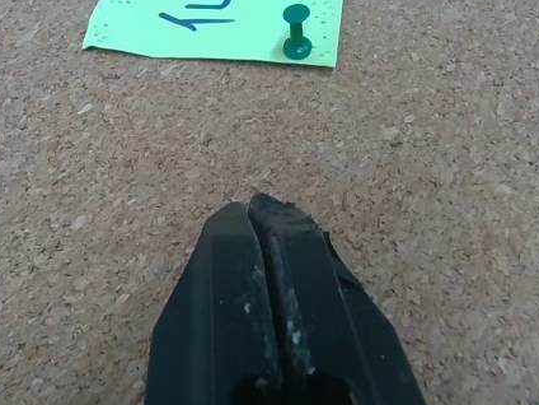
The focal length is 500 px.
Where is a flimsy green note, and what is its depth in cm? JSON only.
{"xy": [186, 12], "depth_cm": 15.6}
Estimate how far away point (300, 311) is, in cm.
6.4
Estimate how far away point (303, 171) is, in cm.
11.6
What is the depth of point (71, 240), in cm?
10.9
